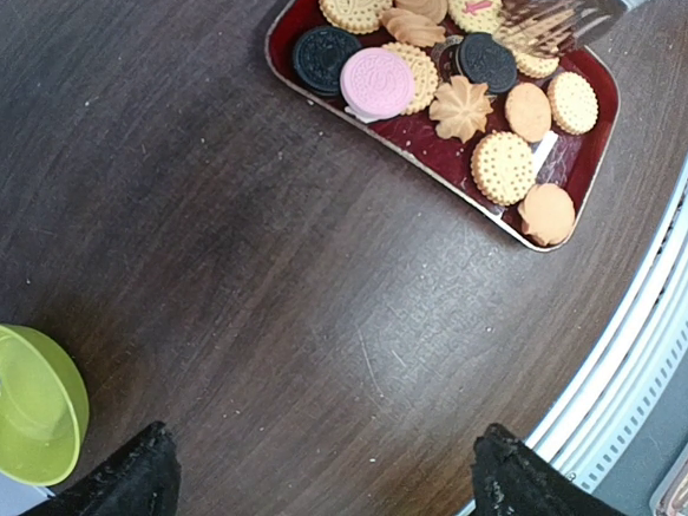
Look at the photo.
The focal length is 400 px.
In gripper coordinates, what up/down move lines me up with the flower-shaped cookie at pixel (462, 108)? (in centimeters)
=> 7.1 cm up
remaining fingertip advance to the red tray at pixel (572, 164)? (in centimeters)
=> ~19.4 cm
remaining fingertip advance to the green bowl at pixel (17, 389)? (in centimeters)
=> ~8.8 cm
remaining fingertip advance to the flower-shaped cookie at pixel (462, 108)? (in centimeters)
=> ~18.2 cm
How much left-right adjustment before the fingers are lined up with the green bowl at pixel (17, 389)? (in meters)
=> 0.222 m to the left
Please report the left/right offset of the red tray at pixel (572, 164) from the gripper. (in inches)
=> 7.3 in to the right
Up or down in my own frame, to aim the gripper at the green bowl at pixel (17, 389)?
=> Down
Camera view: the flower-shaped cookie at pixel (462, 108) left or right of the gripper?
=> Right
